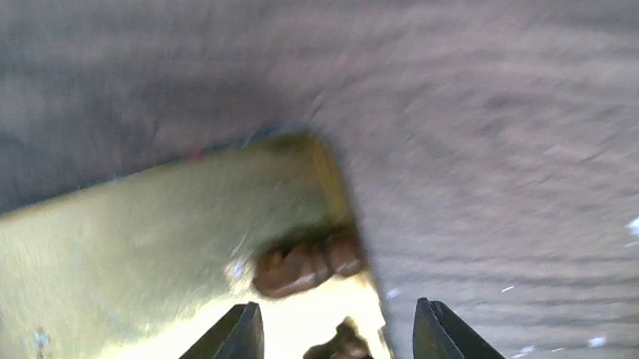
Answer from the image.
Quick one: is the shiny gold rectangular tin located at <148, 267> leftward of the tool tip? (yes/no)
yes
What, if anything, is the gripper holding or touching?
The gripper does not appear to be holding or touching anything.
In gripper-forward terms, how far away is the shiny gold rectangular tin located at <148, 267> from the tips, in inches?
2.3 in
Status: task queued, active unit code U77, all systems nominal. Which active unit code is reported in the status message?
U77
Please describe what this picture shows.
The blurred picture shows two black gripper fingers at the bottom edge, near a shiny gold-coloured rectangular container or tray with dark brown objects in it, on a dark greyish surface with a wood-like grain.
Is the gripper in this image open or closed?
The gripper is open.
